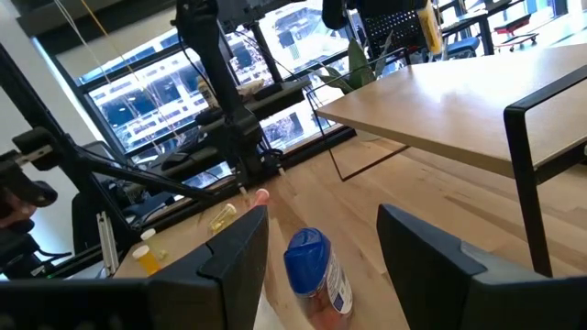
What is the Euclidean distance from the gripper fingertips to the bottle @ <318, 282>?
0.168 meters.
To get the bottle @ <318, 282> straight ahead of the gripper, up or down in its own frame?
Down.
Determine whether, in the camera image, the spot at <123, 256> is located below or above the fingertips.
Below.
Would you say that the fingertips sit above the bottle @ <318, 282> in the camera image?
Yes.
